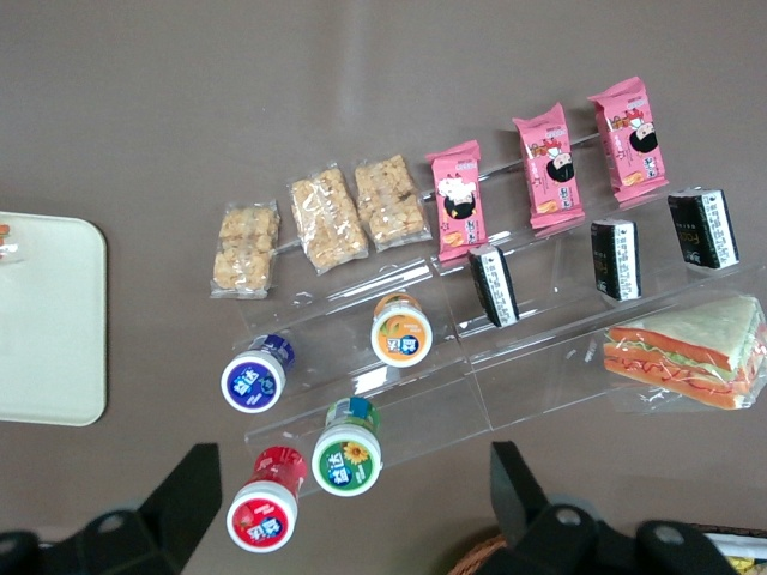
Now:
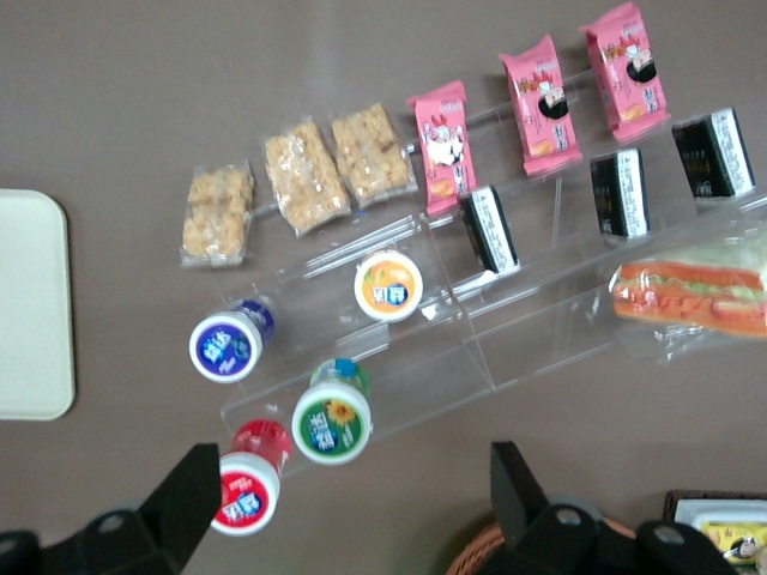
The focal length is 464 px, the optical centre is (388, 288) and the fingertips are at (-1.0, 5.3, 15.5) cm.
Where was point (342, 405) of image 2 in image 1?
[357, 448]
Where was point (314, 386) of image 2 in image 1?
[332, 427]
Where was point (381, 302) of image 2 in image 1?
[394, 351]
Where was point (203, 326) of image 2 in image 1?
[234, 364]
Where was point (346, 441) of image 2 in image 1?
[359, 478]
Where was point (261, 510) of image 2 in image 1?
[281, 533]
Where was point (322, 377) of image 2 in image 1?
[339, 417]
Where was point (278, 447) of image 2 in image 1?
[296, 474]
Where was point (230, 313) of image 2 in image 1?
[258, 352]
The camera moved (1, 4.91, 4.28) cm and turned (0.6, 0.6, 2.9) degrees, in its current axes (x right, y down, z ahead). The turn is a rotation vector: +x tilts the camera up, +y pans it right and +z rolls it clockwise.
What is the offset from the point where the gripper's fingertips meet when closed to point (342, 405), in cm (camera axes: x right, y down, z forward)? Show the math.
Same point in image 1: (357, 448)
Lens distortion: small
With the camera's turn undone = (357, 448) rotated by (-0.6, -0.6, -2.9) degrees = (360, 455)
Disparity in y = 455 - 405 = 50 px
Pixels from centre = 455 - 288 = 167 px
Depth = (focal length * move down - pixels from centre * move ahead) / disparity = (464 * 4.91 - 167 * 4.28) / 50 = (2278.24 - 714.76) / 50 = 1563.48 / 50 = 31.3 cm
Right of the camera = (x - centre x) * depth / focal length = (342 - 388) * 31.3 / 464 = -3.1 cm
Down from the camera = (y - centre y) * depth / focal length = (405 - 288) * 31.3 / 464 = 7.9 cm
From the fingertips = (right, down, depth) - fingertips = (-3.1, 7.9, 31.3) - (-1.0, 5.3, 15.5) = (-2.1, 2.6, 15.8) cm
Would the fingertips close on that exact spot? no
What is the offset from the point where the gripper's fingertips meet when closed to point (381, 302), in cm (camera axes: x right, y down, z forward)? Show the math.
Same point in image 1: (394, 351)
Lens distortion: small
With the camera's turn undone = (394, 351) rotated by (-0.6, -0.6, -2.9) degrees = (392, 356)
Disparity in y = 356 - 302 = 54 px
Pixels from centre = 356 - 288 = 68 px
Depth = (focal length * move down - pixels from centre * move ahead) / disparity = (464 * 4.91 - 68 * 4.28) / 54 = (2278.24 - 291.04) / 54 = 1987.2 / 54 = 36.8 cm
Right of the camera = (x - centre x) * depth / focal length = (381 - 388) * 36.8 / 464 = -0.6 cm
Down from the camera = (y - centre y) * depth / focal length = (302 - 288) * 36.8 / 464 = 1.1 cm
From the fingertips = (right, down, depth) - fingertips = (-0.6, 1.1, 36.8) - (-1.0, 5.3, 15.5) = (0.4, -4.2, 21.3) cm
Would the fingertips close on that exact spot? no
